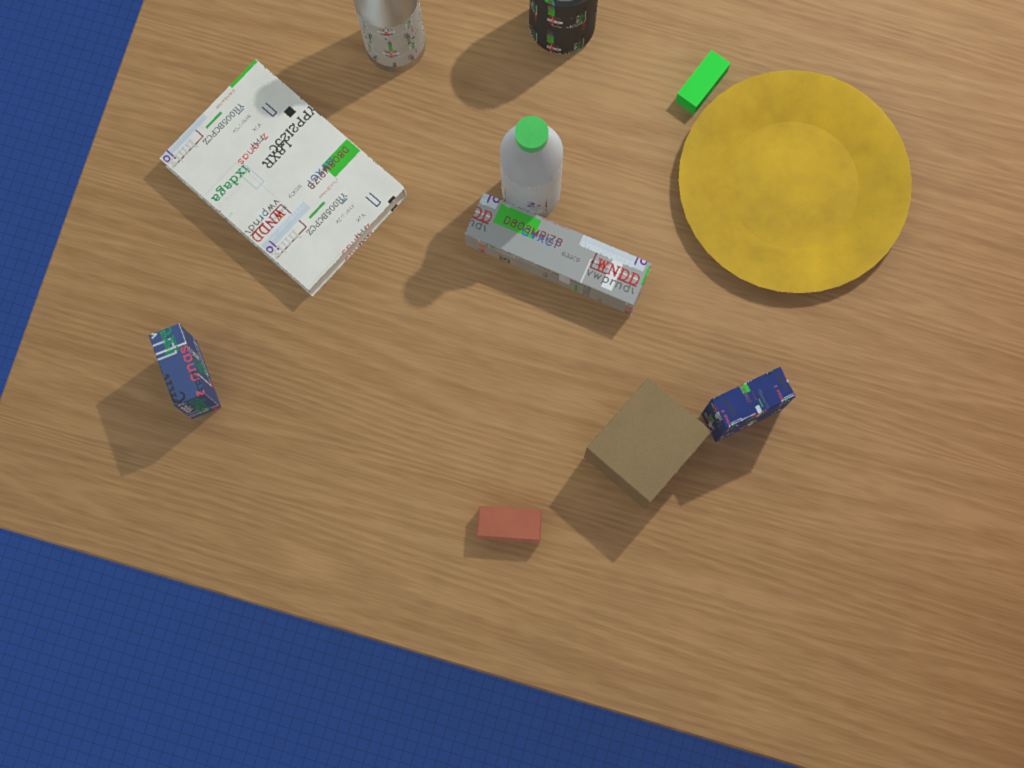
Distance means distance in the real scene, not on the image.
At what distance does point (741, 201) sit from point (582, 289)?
7.28 inches

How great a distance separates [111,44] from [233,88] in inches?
31.80

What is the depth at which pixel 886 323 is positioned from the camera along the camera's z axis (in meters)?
1.49

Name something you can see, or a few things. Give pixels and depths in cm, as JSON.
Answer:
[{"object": "book", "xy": [284, 177], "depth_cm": 149.7}, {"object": "plate", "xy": [795, 181], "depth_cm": 151.5}]

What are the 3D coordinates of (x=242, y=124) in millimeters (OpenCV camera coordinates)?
(-266, -256, 1507)

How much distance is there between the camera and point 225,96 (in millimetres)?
1513

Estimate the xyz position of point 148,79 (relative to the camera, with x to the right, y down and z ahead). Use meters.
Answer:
(-0.368, -0.308, 1.545)

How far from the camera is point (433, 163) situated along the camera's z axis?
60.07 inches

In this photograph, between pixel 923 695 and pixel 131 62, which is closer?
pixel 923 695

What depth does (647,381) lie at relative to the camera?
1417mm

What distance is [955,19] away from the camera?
1548 mm

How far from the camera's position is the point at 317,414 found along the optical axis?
58.29 inches

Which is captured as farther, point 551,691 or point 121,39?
point 121,39

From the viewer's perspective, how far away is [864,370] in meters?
1.48

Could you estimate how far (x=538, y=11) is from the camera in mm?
1464

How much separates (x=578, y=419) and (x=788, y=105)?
38.0 cm

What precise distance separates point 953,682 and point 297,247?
74.9 centimetres
